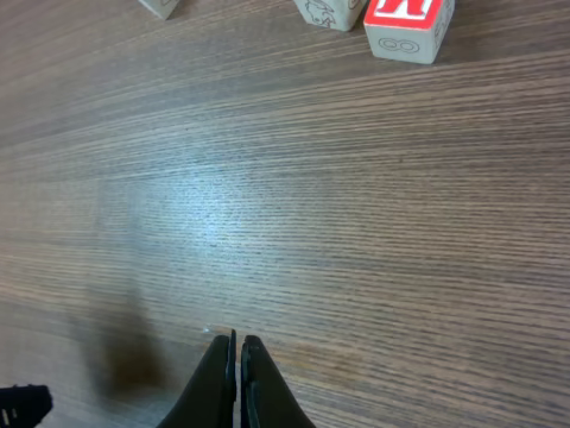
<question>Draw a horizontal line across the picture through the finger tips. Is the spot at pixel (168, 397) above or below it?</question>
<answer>below</answer>
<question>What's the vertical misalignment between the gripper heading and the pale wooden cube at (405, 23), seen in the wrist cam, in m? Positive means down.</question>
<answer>-0.077</answer>
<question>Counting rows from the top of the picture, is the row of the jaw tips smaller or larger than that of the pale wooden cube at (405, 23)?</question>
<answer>larger</answer>
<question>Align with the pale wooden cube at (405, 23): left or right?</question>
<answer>right</answer>
